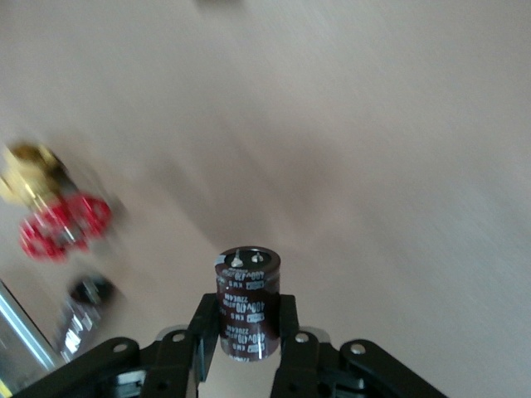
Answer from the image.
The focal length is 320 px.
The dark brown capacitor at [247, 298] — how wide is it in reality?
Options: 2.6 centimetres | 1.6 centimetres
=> 2.6 centimetres
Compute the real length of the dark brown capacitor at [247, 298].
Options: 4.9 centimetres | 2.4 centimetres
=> 4.9 centimetres
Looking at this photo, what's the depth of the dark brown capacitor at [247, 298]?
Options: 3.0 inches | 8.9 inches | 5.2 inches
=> 5.2 inches
